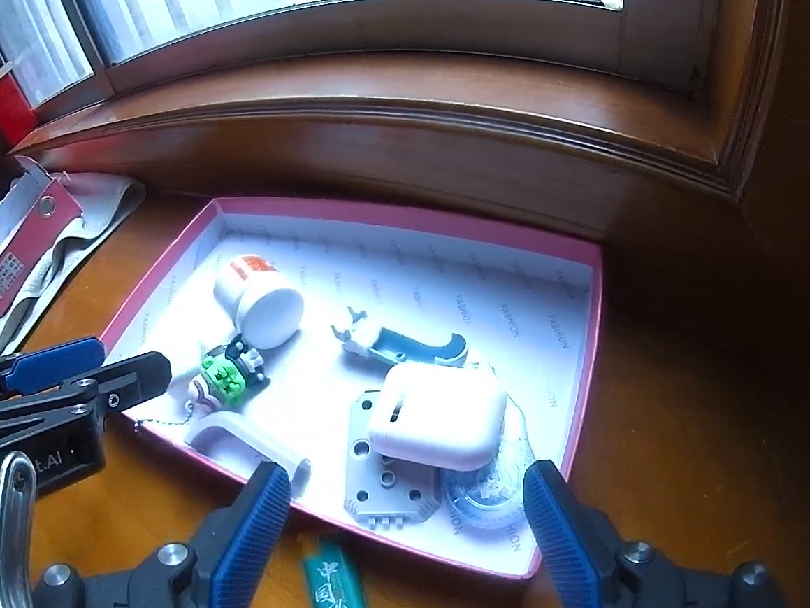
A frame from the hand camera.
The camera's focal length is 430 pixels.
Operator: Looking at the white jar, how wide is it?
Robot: 3.6 cm
